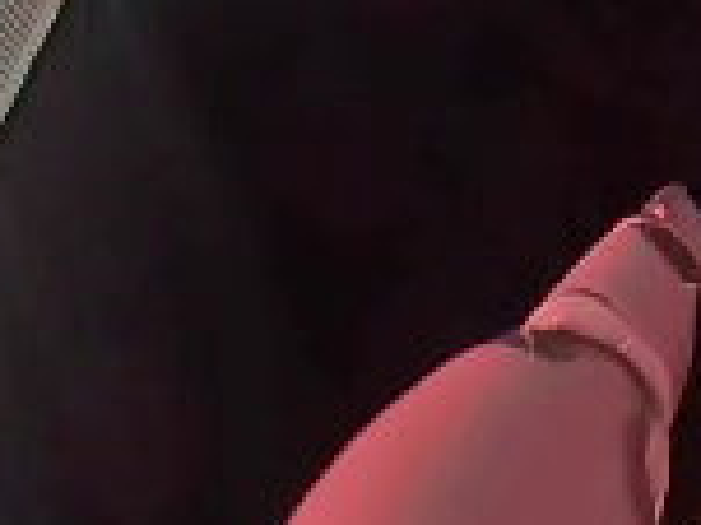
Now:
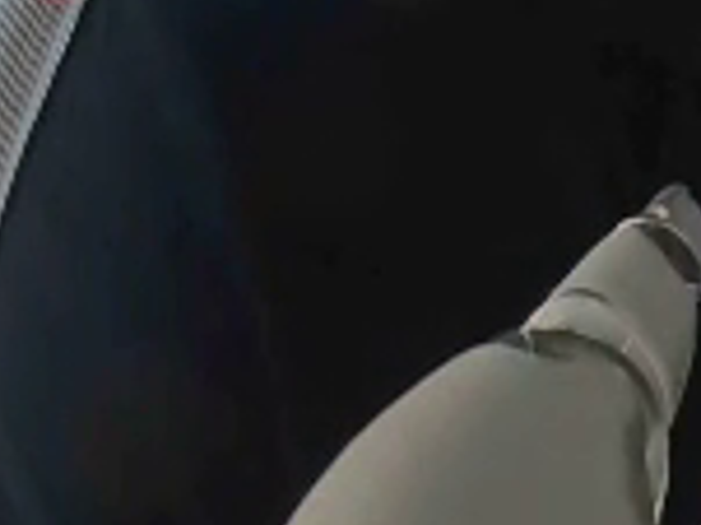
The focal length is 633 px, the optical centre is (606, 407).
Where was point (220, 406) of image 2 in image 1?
[181, 420]
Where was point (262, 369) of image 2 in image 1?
[224, 387]
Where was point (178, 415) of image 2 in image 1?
[139, 424]
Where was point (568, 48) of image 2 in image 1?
[542, 101]
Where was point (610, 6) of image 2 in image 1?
[586, 63]
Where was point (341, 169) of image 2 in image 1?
[313, 197]
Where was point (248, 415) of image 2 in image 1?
[208, 432]
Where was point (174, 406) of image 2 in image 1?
[134, 414]
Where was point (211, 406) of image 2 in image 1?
[172, 419]
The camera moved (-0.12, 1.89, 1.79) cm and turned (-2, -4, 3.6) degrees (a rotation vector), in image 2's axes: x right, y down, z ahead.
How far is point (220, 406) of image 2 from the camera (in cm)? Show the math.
Match in image 1: (181, 420)
Lens distortion: too large to triangulate
Depth ≈ 64.4 cm
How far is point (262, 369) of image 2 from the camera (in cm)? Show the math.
Match in image 1: (224, 387)
Lens distortion: too large to triangulate
Depth ≈ 63.9 cm
